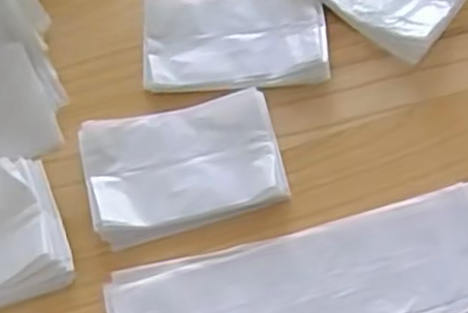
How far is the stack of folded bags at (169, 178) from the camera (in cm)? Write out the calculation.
Endpoints: (87, 191), (280, 151)
Real size: about 13.4 cm
Size in pixels = sqrt((280 - 87)^2 + (191 - 151)^2) = 197 px
Focal length: about 780 px
Distance = focal length * real size / size in pixels = 780 * 13.4 / 197 = 53.1 cm
